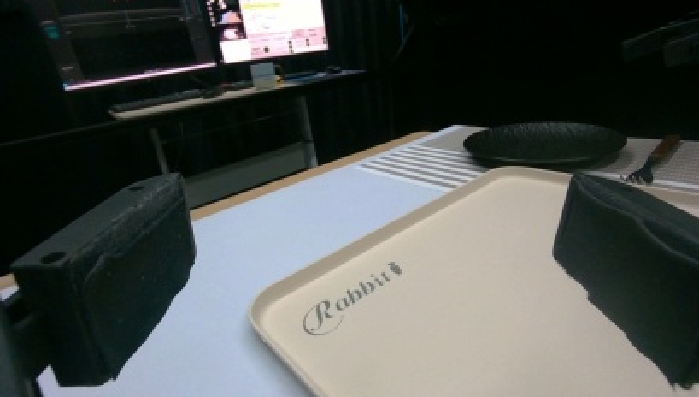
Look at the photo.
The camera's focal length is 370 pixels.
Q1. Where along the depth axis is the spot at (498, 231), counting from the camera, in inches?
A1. The depth is 13.9 in.

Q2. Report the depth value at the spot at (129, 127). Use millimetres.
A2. Close to 1104 mm.

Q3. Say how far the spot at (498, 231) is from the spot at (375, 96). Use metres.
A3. It comes to 2.043 m.

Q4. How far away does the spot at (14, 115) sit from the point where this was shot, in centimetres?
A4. Roughly 130.9 cm.

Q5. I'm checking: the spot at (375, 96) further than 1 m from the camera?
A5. Yes.

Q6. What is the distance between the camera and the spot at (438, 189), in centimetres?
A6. Roughly 48.0 cm.

